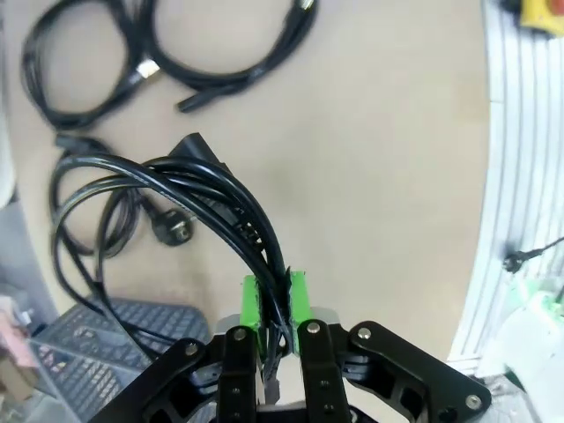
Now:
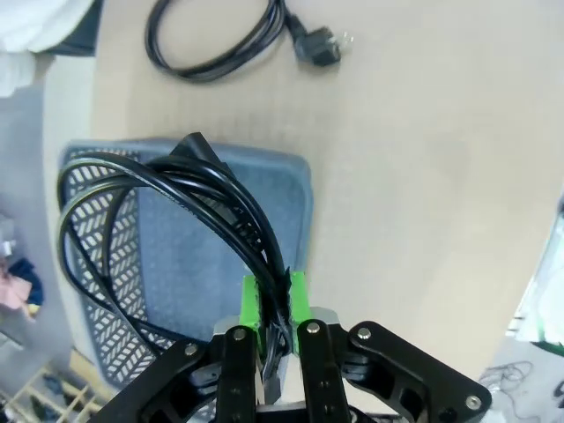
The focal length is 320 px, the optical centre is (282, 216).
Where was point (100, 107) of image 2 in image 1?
[46, 270]
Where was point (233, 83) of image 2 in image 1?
[125, 257]
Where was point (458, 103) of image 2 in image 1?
[319, 245]
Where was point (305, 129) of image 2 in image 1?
[188, 288]
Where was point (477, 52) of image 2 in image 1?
[333, 186]
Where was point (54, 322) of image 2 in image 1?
hidden
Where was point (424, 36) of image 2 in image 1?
[269, 187]
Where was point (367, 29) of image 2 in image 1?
hidden
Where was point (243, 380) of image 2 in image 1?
on the gripper
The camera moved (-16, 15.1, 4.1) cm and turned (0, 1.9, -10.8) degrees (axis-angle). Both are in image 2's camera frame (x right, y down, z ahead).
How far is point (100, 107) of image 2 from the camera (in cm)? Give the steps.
Same point in image 1: (46, 270)
Lens distortion: too large to triangulate
Depth by eye ≈ 34.3 cm
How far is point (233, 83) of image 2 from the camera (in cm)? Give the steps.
Same point in image 1: (125, 257)
Lens distortion: too large to triangulate
Depth by eye ≈ 31.2 cm
